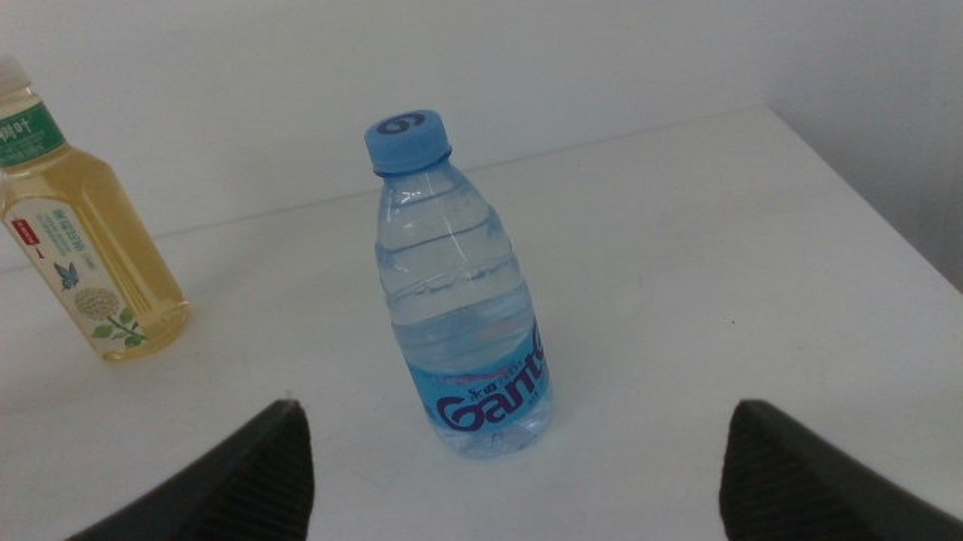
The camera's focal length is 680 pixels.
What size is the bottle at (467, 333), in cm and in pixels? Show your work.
Physical span ≈ 16.1 cm
Endpoints: (407, 114), (500, 453)
Span in the image = √((500 − 407)² + (453 − 114)²) = 352 px
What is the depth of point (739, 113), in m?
0.618
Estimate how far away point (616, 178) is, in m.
0.560
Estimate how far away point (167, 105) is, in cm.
60.8
